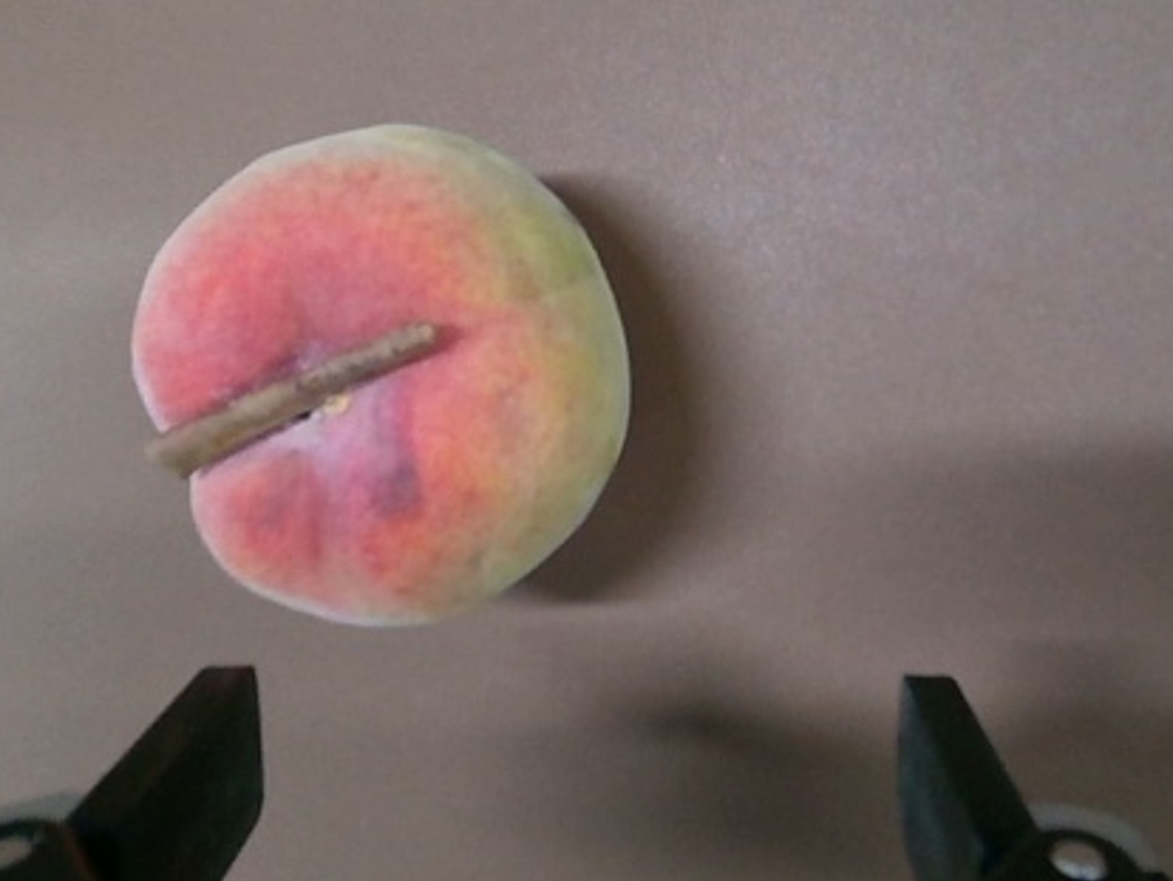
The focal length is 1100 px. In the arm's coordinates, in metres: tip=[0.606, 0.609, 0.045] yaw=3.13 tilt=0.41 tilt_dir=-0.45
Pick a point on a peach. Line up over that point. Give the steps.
Peach: at (386, 375)
Spot straight below the gripper: (691, 626)
Offset right in the image ~ -0.023 m
Offset up in the image ~ 0.049 m
Image right, in the arm's axes = (cos(yaw), sin(yaw)) = (cos(3.13), sin(3.13)) = (-1.000, 0.012)
Image up, in the arm's axes = (-sin(yaw), cos(yaw)) = (-0.012, -1.000)
Move = offset right * image right + offset up * image up = -0.023 * (-1.000, 0.012) + 0.049 * (-0.012, -1.000) = (0.022, -0.049) m
Target = tip + move = (0.606, 0.609) + (0.022, -0.049) = (0.628, 0.560) m
Length of the move = sqrt(0.022**2 + (-0.049)**2) = 0.054 m
Lined up to begin with (within 0.02 m)? 0.054 >= 0.02, so no
